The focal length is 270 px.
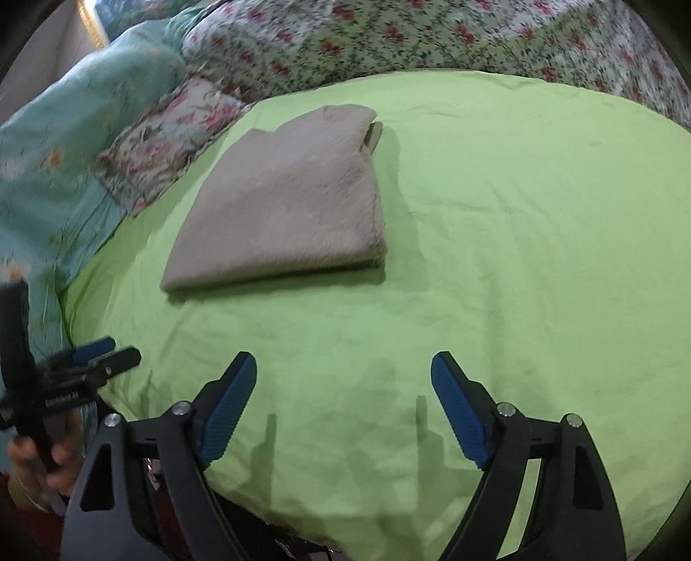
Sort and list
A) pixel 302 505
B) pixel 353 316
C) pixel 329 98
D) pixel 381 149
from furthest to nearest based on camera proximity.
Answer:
pixel 329 98, pixel 381 149, pixel 353 316, pixel 302 505

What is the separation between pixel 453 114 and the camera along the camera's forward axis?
0.30 meters

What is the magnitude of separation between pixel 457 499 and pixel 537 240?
7.41 inches

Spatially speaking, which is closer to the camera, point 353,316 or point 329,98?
point 353,316

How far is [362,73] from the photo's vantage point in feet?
1.48

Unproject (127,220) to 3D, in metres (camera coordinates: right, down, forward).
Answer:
(-0.529, -0.160, 0.485)

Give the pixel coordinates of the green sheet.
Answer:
(518, 259)

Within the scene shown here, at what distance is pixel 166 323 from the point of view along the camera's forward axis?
0.779 ft

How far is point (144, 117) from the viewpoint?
43.5 centimetres

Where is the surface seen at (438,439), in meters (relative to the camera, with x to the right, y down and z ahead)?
(0.053, 0.085, 0.122)

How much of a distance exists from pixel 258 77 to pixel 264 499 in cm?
79.6

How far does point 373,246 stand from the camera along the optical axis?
174 mm

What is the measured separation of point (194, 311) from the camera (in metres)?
0.23

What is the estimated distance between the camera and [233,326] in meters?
0.21

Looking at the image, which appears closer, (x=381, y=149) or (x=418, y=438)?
(x=418, y=438)

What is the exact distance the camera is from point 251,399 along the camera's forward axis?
0.545 ft

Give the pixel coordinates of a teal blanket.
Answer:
[65,151]

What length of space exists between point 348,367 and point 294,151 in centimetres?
21.7

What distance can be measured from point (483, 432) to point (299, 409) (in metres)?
0.12
